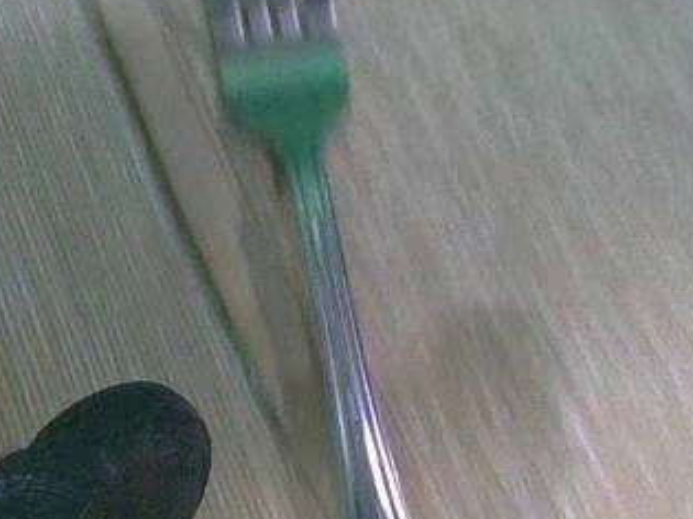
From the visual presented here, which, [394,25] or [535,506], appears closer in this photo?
[535,506]

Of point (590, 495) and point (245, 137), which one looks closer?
point (590, 495)

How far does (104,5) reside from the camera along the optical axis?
0.204 metres

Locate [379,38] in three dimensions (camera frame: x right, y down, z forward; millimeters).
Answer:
(7, -47, 201)

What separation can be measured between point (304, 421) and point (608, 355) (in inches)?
2.32

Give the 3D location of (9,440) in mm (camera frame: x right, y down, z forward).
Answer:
(-59, 32, 160)

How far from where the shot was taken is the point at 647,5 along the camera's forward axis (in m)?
0.206

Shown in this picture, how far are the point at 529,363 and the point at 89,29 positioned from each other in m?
0.117

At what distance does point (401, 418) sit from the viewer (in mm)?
162

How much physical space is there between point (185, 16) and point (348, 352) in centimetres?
8.5

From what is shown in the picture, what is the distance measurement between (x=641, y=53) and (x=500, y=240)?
58mm

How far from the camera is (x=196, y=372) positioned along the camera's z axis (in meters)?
0.166

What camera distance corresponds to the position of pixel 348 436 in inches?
6.29

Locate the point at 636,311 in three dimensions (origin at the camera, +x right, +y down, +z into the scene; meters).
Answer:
(0.057, 0.010, 0.172)

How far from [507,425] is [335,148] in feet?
0.220

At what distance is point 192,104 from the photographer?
19.2 centimetres

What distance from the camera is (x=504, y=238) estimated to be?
179 millimetres

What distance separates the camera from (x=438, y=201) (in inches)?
7.19

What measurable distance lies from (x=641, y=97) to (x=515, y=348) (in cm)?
6.6

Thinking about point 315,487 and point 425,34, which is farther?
point 425,34

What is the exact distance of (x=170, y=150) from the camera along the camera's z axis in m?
0.187
